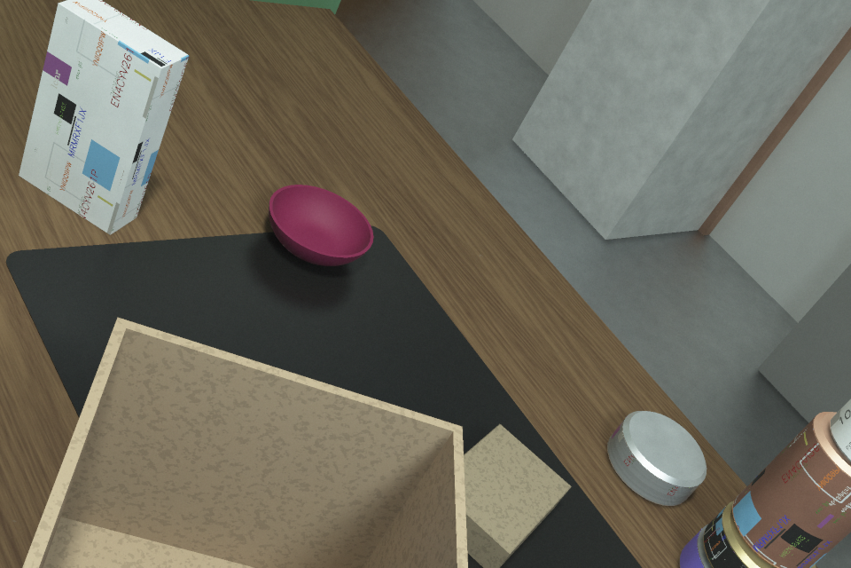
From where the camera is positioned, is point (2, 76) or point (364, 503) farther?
point (2, 76)

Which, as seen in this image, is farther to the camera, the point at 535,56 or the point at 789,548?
the point at 535,56

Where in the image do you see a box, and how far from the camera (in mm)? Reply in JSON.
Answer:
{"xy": [100, 112], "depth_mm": 771}

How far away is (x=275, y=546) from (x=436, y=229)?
48.6 cm

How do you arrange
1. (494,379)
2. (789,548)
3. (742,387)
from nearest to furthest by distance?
(789,548)
(494,379)
(742,387)

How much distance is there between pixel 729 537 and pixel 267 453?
39.0cm

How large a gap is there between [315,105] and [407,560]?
26.92 inches

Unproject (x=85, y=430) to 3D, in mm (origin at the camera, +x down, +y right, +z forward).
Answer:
(68, -157, 459)

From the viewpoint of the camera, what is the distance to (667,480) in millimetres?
844

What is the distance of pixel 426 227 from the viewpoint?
1.041 m

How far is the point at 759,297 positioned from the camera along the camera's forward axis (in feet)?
9.954

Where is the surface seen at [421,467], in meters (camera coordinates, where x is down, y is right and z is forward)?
(0.107, -0.002, 0.583)

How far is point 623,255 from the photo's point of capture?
286.8 cm

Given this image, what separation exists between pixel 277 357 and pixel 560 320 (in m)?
0.337

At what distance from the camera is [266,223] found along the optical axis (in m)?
0.929

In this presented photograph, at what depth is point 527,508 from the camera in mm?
749

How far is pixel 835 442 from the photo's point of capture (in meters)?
0.705

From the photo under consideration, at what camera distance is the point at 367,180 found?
106.1cm
